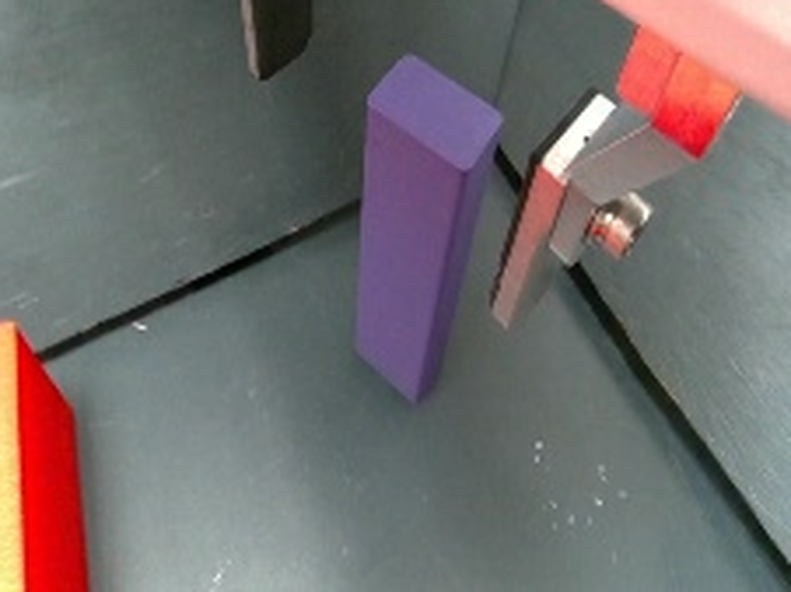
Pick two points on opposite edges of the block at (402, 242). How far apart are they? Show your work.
Real size ≈ 9.6 cm
Opposite edges: (374, 362), (443, 76)
Size in pixels = √((443 - 374)² + (362 - 76)²) = 294 px
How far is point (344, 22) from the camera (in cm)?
24.1
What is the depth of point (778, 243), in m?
0.196
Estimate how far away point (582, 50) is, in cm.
24.9
